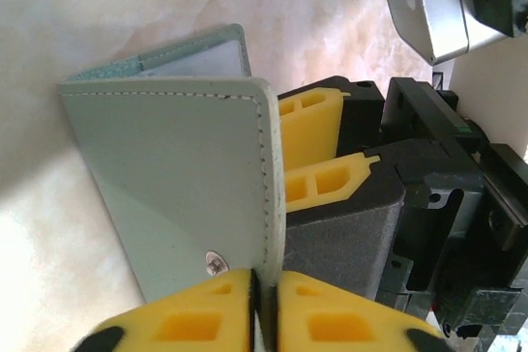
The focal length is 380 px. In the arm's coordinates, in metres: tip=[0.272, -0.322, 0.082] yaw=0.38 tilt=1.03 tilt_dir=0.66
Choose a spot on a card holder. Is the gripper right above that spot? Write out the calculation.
Card holder: pixel (172, 177)
Where the gripper would land: (180, 258)
Gap right in the image ≈ -0.006 m
Gap up in the image ≈ 0.026 m
Image right, in the arm's axes = (cos(yaw), sin(yaw)) = (cos(0.38), sin(0.38)) = (0.929, 0.371)
Image up, in the arm's axes = (-sin(yaw), cos(yaw)) = (-0.371, 0.929)
Move = gap right × image right + gap up × image up = -0.006 × (0.929, 0.371) + 0.026 × (-0.371, 0.929) = (-0.015, 0.022) m
New position = tip + move = (0.272, -0.322) + (-0.015, 0.022) = (0.257, -0.300) m
Distance to move = √((-0.015)² + 0.022²) = 0.027 m
Lined up (within 0.02 m)? 0.027 ≥ 0.02, so no
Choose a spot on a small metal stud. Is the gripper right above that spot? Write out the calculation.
Small metal stud: pixel (212, 257)
Where the gripper would land: (180, 258)
Gap right in the image ≈ 0.000 m
Gap up in the image ≈ 0.003 m
Image right, in the arm's axes = (cos(yaw), sin(yaw)) = (cos(0.38), sin(0.38)) = (0.929, 0.371)
Image up, in the arm's axes = (-sin(yaw), cos(yaw)) = (-0.371, 0.929)
Move = gap right × image right + gap up × image up = 0.000 × (0.929, 0.371) + 0.003 × (-0.371, 0.929) = (-0.001, 0.003) m
New position = tip + move = (0.272, -0.322) + (-0.001, 0.003) = (0.271, -0.319) m
Distance to move = √((-0.001)² + 0.003²) = 0.003 m
Lined up (within 0.02 m)? 0.003 < 0.02, so yes
